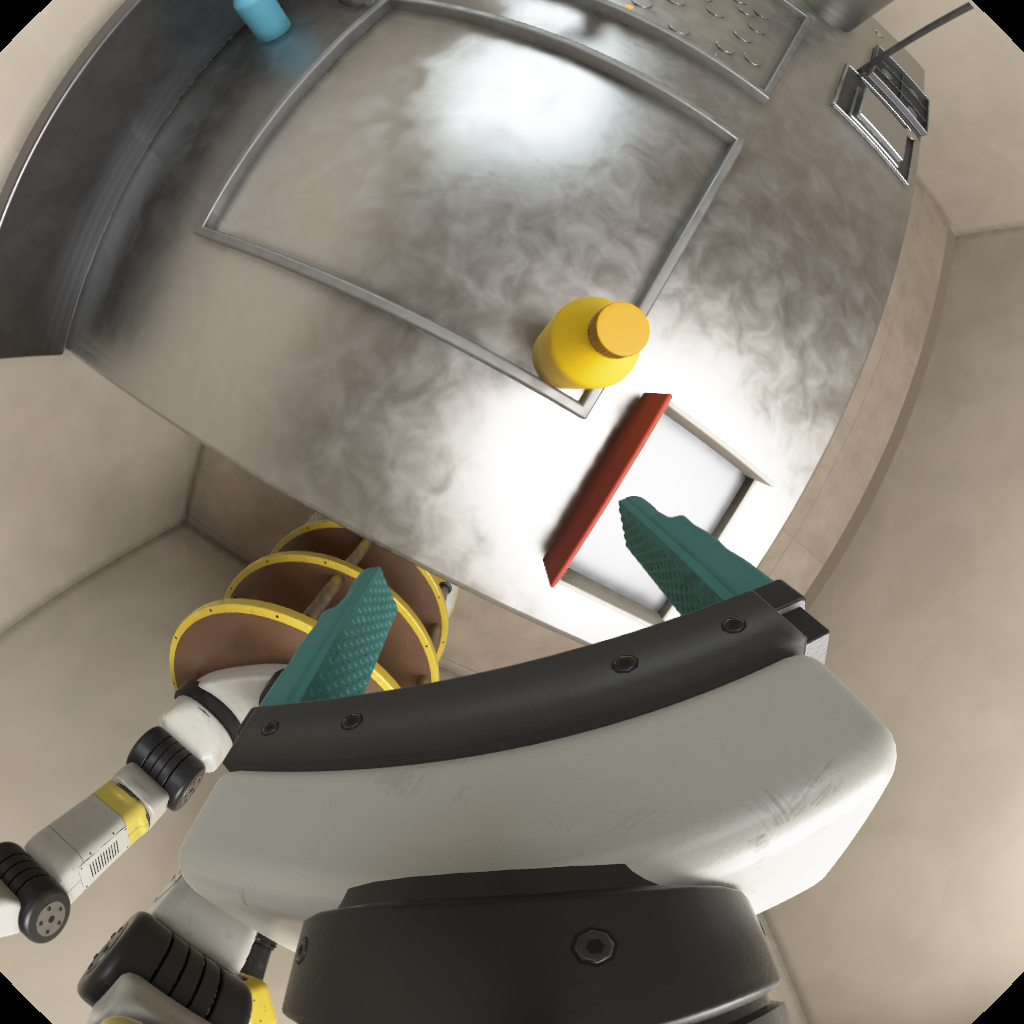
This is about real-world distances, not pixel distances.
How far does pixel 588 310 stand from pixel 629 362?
0.059m

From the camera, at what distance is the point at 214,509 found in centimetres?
142.8

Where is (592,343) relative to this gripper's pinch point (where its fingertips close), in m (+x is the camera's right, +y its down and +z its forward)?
(0.066, -0.150, 0.113)

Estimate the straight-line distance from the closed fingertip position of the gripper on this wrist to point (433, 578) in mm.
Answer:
922

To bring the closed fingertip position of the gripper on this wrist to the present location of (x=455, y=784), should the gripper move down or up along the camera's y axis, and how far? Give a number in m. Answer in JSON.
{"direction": "down", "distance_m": 0.017}

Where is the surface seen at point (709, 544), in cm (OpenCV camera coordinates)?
(5.9, 1.0, 11.5)

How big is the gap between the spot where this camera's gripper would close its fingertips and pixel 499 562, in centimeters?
43.4

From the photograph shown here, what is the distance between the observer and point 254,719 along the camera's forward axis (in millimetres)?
71

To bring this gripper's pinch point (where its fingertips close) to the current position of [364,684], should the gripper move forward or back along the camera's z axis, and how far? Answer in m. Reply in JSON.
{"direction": "back", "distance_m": 0.052}

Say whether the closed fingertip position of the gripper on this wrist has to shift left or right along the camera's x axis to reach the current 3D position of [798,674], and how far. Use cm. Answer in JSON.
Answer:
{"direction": "right", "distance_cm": 4.5}

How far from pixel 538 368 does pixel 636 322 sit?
228mm

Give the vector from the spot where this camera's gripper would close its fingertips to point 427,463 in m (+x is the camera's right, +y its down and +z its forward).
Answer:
(-0.114, -0.088, 0.384)

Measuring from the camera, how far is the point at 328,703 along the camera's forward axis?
73 mm

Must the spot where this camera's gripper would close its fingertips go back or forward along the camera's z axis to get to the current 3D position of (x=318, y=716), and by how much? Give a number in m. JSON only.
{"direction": "back", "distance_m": 0.115}

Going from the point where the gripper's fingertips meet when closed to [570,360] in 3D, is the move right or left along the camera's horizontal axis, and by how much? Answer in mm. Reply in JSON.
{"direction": "right", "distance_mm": 55}

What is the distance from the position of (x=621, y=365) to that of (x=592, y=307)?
0.185 ft

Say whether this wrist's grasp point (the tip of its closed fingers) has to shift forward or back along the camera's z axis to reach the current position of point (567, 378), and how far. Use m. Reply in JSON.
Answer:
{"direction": "forward", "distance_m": 0.187}

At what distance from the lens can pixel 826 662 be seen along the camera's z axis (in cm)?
143.3

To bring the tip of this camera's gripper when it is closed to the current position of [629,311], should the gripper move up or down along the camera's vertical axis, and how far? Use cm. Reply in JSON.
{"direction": "up", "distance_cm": 16.7}

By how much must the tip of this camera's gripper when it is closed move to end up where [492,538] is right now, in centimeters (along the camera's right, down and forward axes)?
(-2.4, 1.8, 41.9)
